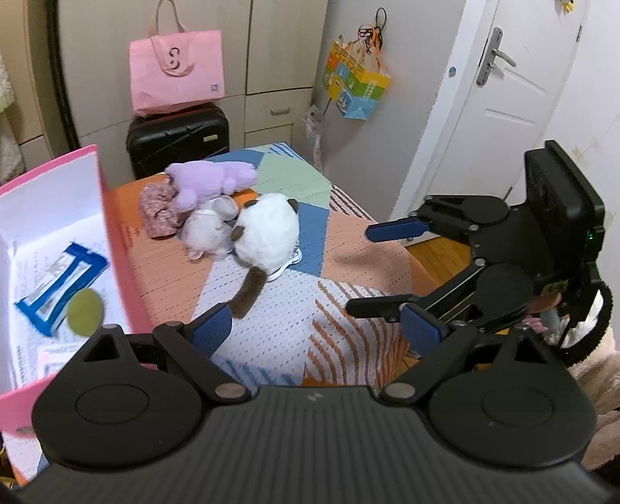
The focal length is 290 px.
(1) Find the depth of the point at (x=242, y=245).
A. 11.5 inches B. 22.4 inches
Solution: A
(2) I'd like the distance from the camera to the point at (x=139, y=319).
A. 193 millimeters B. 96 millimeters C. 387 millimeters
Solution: A
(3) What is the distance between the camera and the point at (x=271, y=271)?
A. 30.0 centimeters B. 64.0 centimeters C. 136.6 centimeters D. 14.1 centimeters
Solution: A
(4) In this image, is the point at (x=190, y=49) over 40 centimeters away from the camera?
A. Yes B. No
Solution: A
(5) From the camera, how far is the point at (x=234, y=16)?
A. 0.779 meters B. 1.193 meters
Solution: A
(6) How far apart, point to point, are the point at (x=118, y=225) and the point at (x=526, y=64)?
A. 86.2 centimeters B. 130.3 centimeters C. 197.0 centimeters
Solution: B
